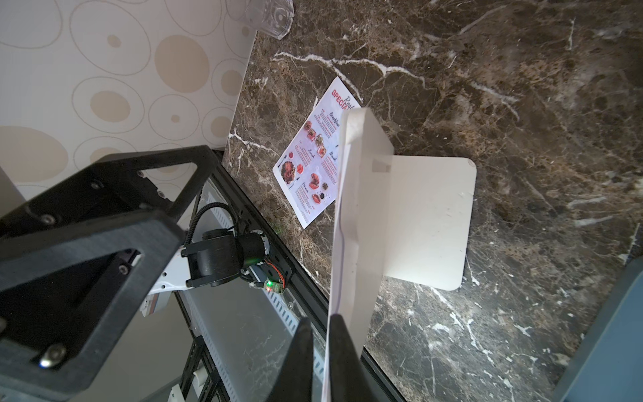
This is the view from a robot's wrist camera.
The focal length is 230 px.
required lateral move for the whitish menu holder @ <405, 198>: right
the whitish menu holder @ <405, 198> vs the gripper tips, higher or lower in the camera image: higher
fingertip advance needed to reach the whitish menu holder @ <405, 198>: 20 cm
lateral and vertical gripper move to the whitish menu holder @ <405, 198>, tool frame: 11 cm to the right, then 4 cm down
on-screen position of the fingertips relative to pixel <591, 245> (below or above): below
